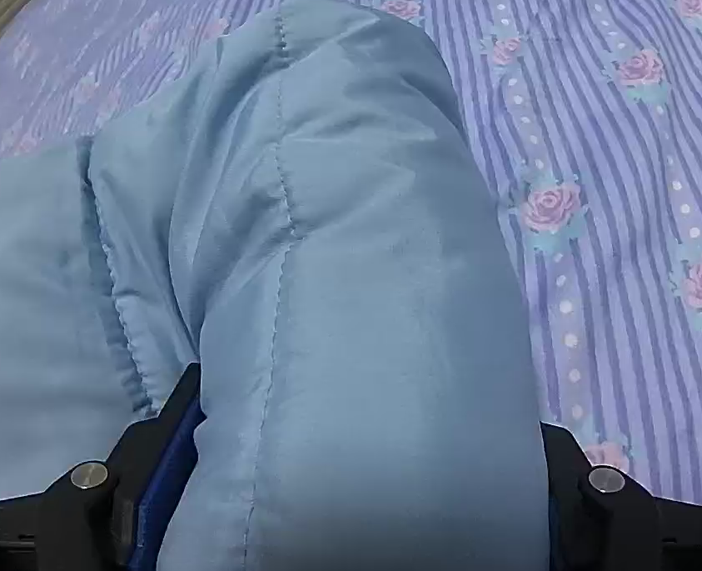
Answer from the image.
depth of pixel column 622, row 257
0.132 metres.
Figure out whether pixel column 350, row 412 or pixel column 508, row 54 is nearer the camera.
Pixel column 350, row 412.
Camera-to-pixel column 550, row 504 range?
0.081 metres.
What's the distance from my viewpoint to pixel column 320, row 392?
0.090 metres.
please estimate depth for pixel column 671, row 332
0.118 metres.
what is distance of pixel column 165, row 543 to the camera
0.080 metres.
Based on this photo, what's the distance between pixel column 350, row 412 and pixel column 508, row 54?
0.165 metres.
